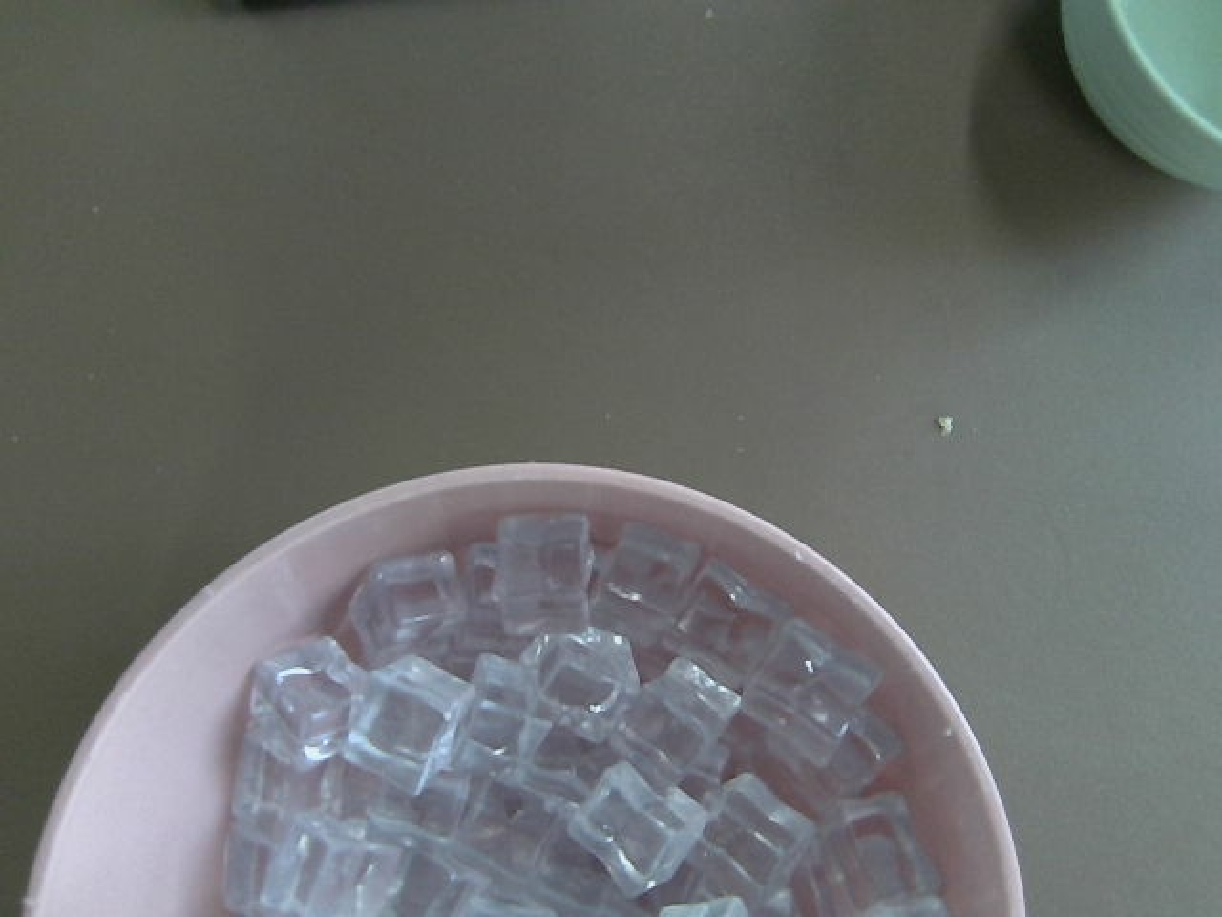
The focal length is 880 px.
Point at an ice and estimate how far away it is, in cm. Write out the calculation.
Location: (545, 554)
Edges: (543, 516), (543, 633)
Span in the image = 633 - 516 = 117 px
True span ≈ 3.0 cm
Depth = focal length · true span / span in the image = 880 · 3.0 / 117 = 22.6 cm
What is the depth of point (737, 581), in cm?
21.5
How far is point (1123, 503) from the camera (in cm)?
29.2
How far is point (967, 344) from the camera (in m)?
0.293
